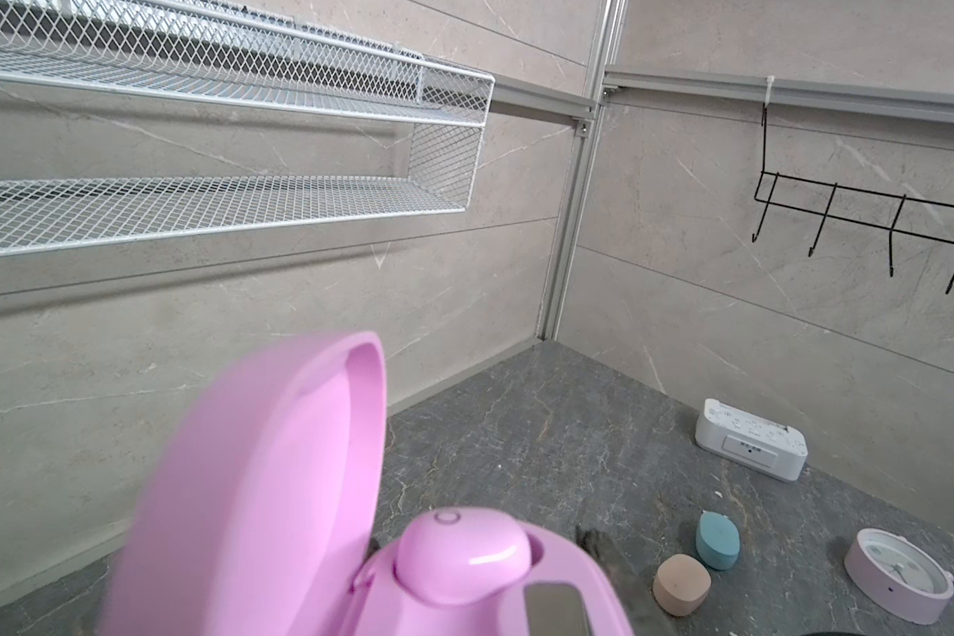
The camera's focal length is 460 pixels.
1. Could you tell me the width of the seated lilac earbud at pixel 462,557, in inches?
Maybe 0.6 inches.
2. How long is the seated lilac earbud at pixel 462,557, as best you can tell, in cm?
Roughly 2.1 centimetres.
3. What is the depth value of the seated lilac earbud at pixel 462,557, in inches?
Roughly 2.7 inches.
